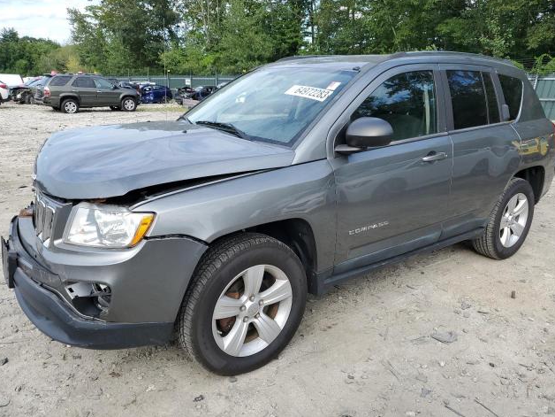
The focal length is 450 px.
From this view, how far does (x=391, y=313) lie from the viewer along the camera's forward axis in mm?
3343

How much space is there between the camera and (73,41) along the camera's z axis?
67.9 m

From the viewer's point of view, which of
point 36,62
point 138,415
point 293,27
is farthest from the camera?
point 36,62

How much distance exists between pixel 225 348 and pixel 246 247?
58cm

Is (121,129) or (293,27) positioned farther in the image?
(293,27)

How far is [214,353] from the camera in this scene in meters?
2.45

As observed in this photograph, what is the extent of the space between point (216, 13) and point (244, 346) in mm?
53053

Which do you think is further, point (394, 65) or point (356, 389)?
point (394, 65)

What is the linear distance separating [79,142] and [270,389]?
1870 mm

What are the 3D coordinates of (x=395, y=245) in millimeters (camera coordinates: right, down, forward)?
(854, 269, 3258)

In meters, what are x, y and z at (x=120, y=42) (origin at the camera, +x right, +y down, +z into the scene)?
(-18.71, -19.71, 53.67)

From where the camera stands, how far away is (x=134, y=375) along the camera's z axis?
8.50ft

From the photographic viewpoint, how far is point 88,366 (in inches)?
104

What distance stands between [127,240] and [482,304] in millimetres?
2775

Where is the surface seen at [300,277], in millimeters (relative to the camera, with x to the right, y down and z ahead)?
(135, 412, 2690)

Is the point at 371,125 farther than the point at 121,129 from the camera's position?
No

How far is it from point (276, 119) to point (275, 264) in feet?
3.32

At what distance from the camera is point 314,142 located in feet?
8.81

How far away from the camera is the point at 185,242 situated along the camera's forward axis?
2199 millimetres

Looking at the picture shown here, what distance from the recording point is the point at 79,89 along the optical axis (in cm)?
1996

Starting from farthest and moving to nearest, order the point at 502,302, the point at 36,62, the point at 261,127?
the point at 36,62 > the point at 502,302 > the point at 261,127

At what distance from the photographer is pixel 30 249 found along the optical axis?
251cm

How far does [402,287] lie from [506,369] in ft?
3.69
